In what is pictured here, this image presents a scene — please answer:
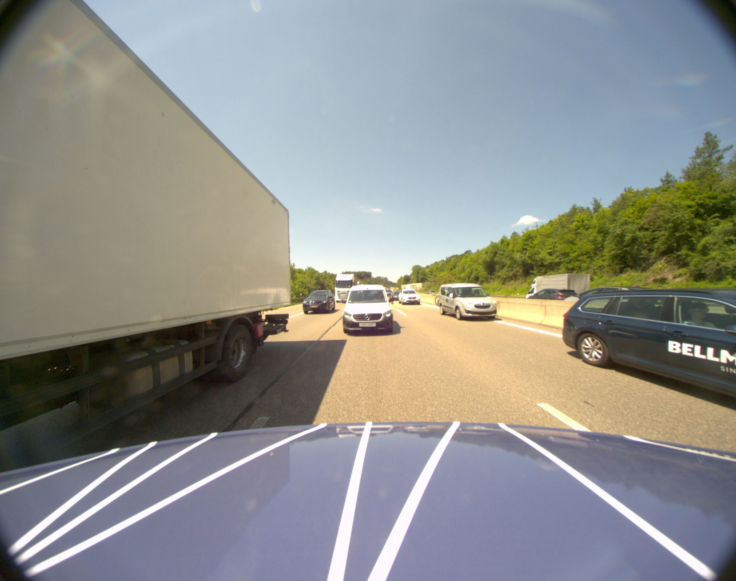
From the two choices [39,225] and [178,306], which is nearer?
[39,225]

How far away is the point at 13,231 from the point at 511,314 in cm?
1415

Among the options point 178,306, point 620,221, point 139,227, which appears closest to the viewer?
point 139,227

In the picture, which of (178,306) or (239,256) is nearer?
(178,306)

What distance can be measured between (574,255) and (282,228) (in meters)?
52.7

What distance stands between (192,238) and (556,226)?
221ft

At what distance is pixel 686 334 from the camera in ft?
12.5

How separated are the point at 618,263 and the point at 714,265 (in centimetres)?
1308

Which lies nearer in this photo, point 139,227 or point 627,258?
point 139,227

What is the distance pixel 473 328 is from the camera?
34.9 ft

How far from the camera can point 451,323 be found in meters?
12.3

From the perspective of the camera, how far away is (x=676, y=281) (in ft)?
93.5

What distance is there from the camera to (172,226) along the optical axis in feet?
10.0

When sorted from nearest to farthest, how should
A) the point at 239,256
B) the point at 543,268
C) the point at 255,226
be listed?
the point at 239,256 < the point at 255,226 < the point at 543,268

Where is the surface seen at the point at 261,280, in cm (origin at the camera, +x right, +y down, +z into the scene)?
(-232, -29, 553)

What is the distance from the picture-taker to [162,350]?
388cm

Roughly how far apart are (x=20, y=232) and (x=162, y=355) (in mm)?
2007

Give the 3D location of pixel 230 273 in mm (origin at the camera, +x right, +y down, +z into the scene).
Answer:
(-2321, -342, 4332)

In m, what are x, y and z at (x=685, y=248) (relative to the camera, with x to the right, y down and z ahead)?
(34.43, -4.85, 28.17)

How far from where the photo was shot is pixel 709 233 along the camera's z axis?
91.3ft

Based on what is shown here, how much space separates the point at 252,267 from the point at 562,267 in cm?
5453

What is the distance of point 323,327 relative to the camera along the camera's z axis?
11.8 meters

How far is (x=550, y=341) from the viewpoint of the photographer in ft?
25.6
